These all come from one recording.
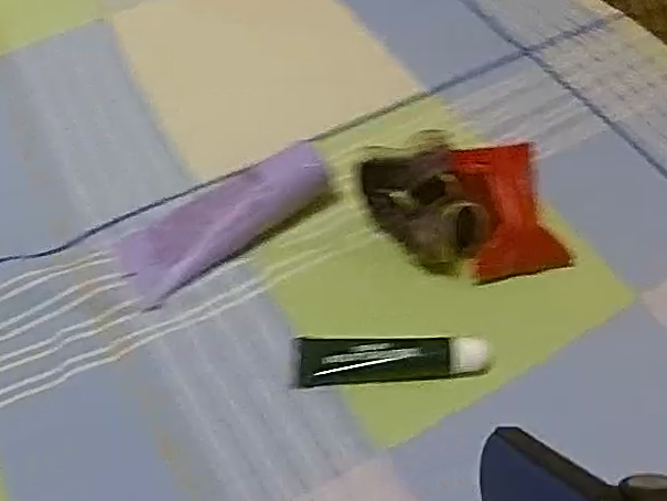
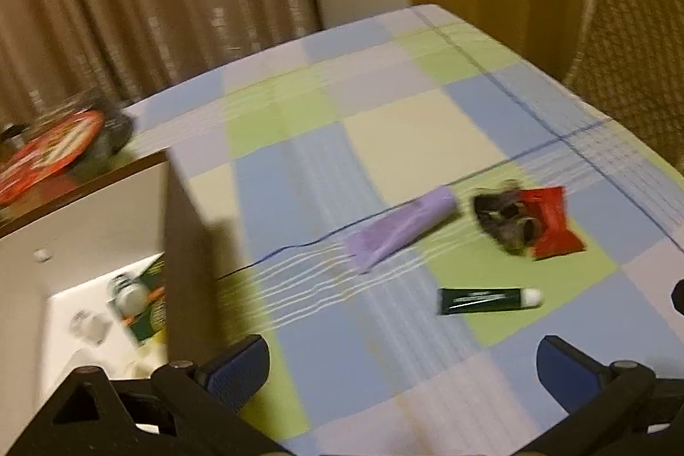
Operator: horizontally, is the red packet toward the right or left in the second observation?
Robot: Right
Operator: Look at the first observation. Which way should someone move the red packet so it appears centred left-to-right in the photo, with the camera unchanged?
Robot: Left
